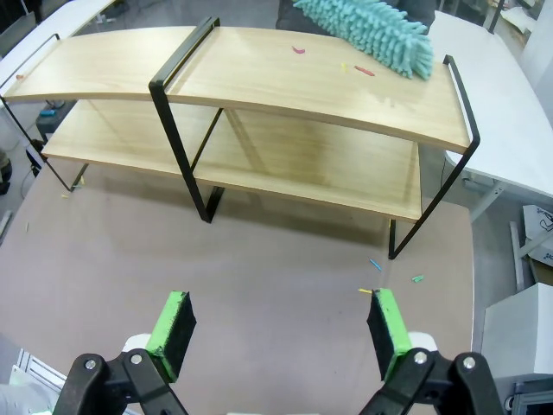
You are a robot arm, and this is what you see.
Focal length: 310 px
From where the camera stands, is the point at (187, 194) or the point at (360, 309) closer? The nearer one is the point at (360, 309).
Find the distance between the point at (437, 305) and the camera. I'd estimate 56.3 cm.
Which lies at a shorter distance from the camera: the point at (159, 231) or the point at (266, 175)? Closer: the point at (266, 175)
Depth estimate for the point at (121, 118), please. Its depth is about 61.0 cm.
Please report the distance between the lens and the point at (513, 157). Roughly 76.5 cm from the viewpoint.
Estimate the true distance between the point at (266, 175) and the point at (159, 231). 28.9 cm or so.
